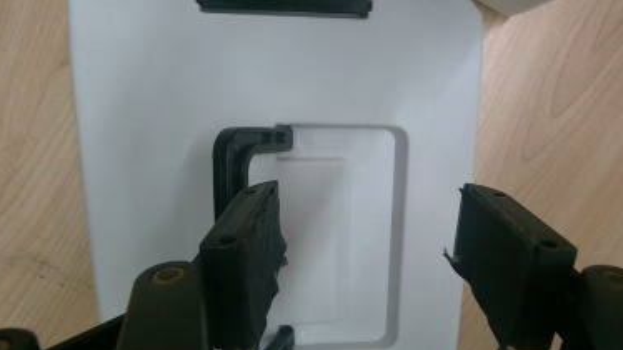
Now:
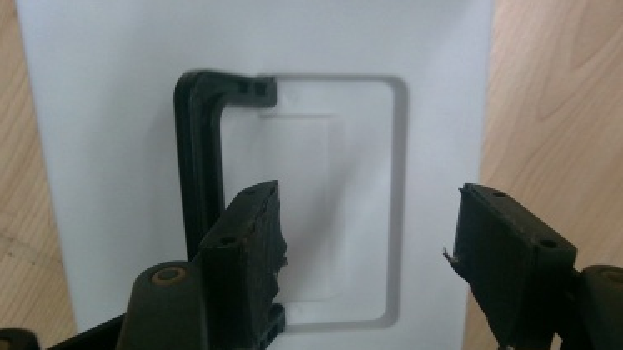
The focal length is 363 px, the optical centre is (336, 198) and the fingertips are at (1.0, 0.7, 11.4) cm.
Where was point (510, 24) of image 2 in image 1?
[496, 78]
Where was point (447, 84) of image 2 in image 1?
[441, 129]
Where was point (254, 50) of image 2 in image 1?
[275, 104]
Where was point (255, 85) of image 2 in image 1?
[276, 135]
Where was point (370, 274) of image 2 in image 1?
[372, 297]
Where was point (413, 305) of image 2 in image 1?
[411, 325]
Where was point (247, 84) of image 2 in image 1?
[270, 134]
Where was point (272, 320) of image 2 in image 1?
[283, 341]
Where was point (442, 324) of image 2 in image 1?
[437, 343]
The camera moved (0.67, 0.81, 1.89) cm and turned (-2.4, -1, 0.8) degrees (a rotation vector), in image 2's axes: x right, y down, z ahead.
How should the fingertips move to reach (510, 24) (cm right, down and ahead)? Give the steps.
Match in image 1: (496, 78)
Lens distortion: small
Without the rotation = (496, 78) rotated by (2.4, 1, -0.8) degrees = (504, 58)
Shift in y = 58 - 24 = 34 px
Pixels from centre = 58 - 198 = -140 px
Depth = (focal length * move down - pixels from centre * move ahead) / shift = (363 * 0.81 - (-140) * 1.89) / 34 = (294.03 - (-264.6)) / 34 = 558.63 / 34 = 16.4 cm
Right of the camera = (x - centre x) * depth / focal length = (510 - 336) * 16.4 / 363 = 7.9 cm
Down from the camera = (y - centre y) * depth / focal length = (24 - 198) * 16.4 / 363 = -7.9 cm
From the fingertips = (right, down, depth) - fingertips = (7.9, -7.9, 16.4) - (1.0, 0.7, 11.4) = (6.9, -8.6, 5.0) cm
If I closed now, would that point be between the fingertips? no
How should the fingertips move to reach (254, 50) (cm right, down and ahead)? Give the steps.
Match in image 1: (275, 104)
Lens distortion: small
Without the rotation = (275, 104) rotated by (2.4, 1, -0.8) degrees = (279, 89)
Shift in y = 89 - 50 = 39 px
Pixels from centre = 89 - 198 = -109 px
Depth = (focal length * move down - pixels from centre * move ahead) / shift = (363 * 0.81 - (-109) * 1.89) / 39 = (294.03 - (-206.01)) / 39 = 500.04 / 39 = 12.8 cm
Right of the camera = (x - centre x) * depth / focal length = (254 - 336) * 12.8 / 363 = -2.9 cm
Down from the camera = (y - centre y) * depth / focal length = (50 - 198) * 12.8 / 363 = -5.2 cm
From the fingertips = (right, down, depth) - fingertips = (-2.9, -5.2, 12.8) - (1.0, 0.7, 11.4) = (-3.9, -5.9, 1.4) cm
If I closed now, would that point be between the fingertips? no
